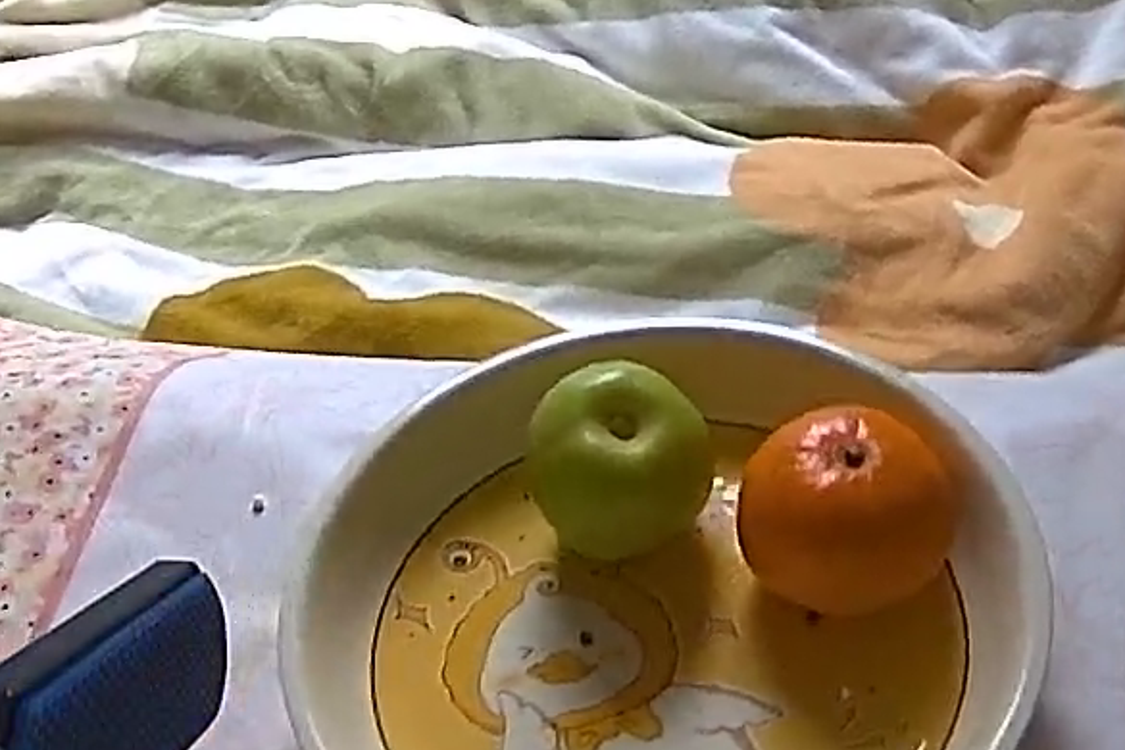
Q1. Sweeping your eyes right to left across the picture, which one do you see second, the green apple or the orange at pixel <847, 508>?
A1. The green apple.

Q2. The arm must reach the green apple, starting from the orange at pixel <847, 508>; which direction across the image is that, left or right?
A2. Left.

